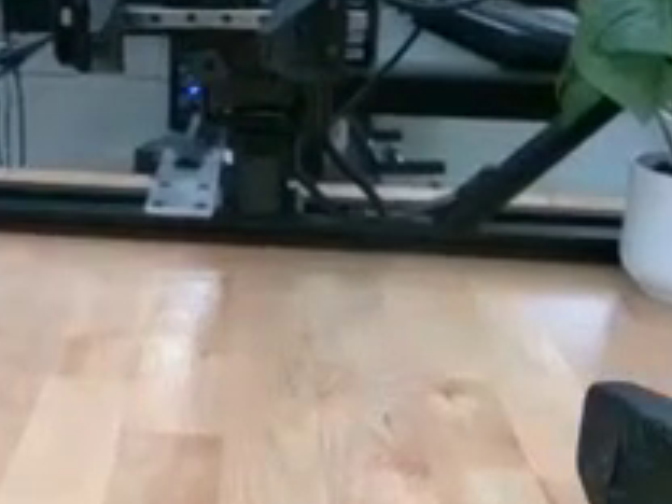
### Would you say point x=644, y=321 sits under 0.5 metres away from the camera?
Nope

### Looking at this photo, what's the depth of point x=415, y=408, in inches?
21.5 inches

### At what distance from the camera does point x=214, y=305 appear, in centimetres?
64.8 centimetres

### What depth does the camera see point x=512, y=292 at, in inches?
28.3 inches

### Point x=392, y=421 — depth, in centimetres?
52.8 centimetres

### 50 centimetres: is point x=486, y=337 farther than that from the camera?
Yep

